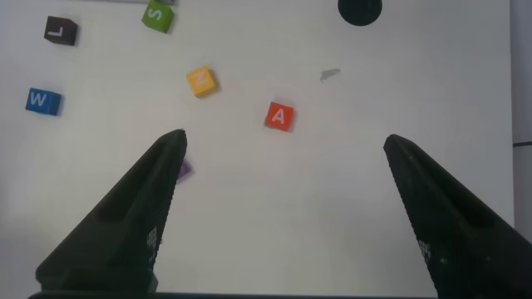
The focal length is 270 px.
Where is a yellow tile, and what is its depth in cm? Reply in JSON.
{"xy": [200, 79], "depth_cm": 33.7}
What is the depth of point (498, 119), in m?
0.35
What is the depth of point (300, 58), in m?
0.35
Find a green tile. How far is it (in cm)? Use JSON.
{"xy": [158, 17], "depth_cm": 34.0}
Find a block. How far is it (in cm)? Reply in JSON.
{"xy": [61, 28], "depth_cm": 34.0}
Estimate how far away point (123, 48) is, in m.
0.35
